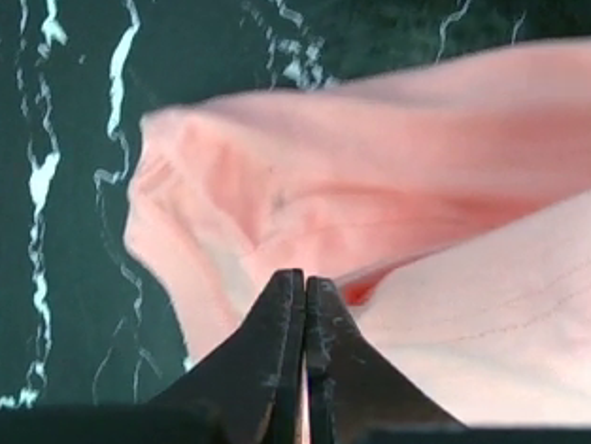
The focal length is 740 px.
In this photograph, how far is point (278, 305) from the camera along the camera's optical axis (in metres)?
0.123

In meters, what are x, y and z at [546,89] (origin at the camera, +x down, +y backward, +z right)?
(-0.044, -0.243, 0.084)

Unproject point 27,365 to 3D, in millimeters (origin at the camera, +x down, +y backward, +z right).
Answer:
(73, -380, -136)

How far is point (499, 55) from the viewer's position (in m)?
0.248

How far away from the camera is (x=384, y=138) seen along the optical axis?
0.860 ft

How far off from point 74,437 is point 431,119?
233 millimetres

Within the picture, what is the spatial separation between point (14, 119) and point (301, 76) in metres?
0.146

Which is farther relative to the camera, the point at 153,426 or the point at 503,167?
the point at 503,167

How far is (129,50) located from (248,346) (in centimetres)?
23.8

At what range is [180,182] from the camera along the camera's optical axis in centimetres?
31.0

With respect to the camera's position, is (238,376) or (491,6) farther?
(491,6)

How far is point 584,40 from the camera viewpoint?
238 mm

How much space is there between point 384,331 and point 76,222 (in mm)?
161

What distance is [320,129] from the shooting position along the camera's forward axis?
0.881ft

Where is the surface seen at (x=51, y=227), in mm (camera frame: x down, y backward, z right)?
(2, -352, -115)

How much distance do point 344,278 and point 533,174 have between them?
0.082 meters

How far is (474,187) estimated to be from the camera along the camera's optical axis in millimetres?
260

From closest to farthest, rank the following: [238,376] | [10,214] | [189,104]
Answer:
[238,376] < [189,104] < [10,214]

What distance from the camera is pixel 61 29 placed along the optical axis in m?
0.324

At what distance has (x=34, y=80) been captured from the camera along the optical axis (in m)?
0.336

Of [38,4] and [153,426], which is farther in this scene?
[38,4]

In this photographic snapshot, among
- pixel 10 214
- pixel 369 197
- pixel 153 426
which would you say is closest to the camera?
pixel 153 426

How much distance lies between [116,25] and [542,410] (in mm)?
229
